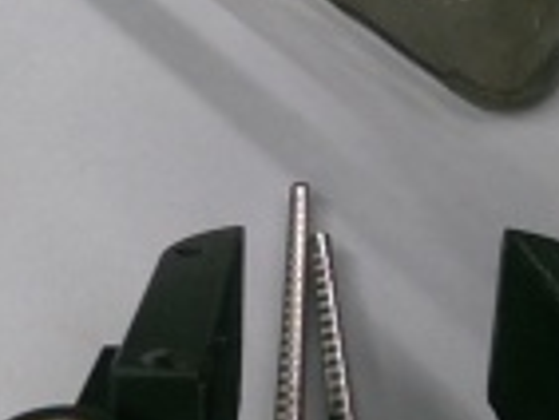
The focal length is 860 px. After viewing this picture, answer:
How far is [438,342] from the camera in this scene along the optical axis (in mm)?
125

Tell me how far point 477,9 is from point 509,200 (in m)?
0.030

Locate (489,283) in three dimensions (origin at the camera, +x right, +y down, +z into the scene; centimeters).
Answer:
(3.2, 1.1, 13.0)

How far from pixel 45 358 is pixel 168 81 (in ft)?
0.177

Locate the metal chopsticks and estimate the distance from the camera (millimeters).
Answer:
(299, 414), 121 millimeters

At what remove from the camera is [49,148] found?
150 mm

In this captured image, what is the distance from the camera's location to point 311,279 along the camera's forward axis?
0.432ft

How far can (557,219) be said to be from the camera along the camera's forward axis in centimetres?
13.4

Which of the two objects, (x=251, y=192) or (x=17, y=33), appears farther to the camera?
(x=17, y=33)

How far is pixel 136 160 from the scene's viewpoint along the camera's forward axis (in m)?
0.147

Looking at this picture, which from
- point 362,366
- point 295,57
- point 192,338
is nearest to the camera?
point 192,338

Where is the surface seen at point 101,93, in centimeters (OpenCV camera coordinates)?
(-3.2, -2.1, 15.5)

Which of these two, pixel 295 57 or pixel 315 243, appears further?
pixel 295 57

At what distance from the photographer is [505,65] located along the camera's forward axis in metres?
0.136

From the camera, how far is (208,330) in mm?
77

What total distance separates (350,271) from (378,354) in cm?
1.4

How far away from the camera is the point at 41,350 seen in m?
0.131
